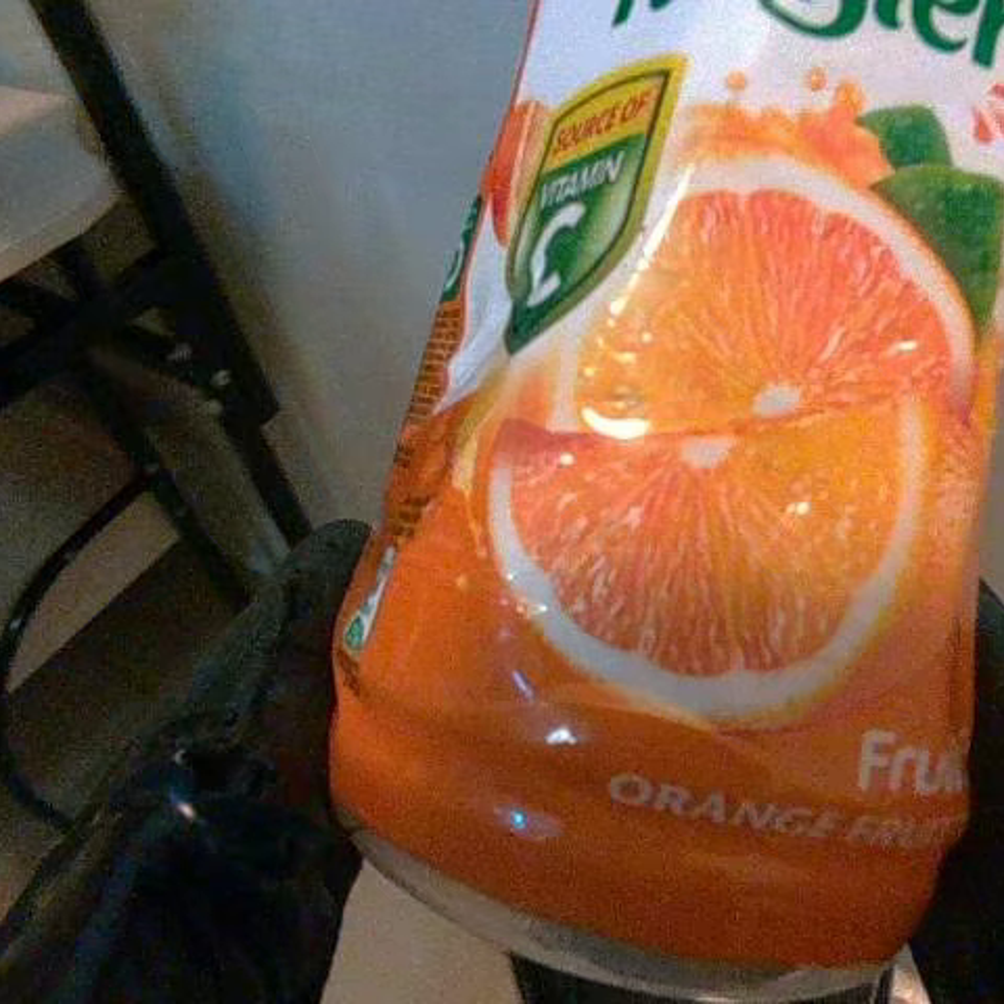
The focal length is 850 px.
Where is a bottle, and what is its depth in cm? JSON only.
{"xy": [691, 482], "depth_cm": 5.9}
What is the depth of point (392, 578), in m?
0.066
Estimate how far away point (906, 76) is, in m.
0.062
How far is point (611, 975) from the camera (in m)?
0.061
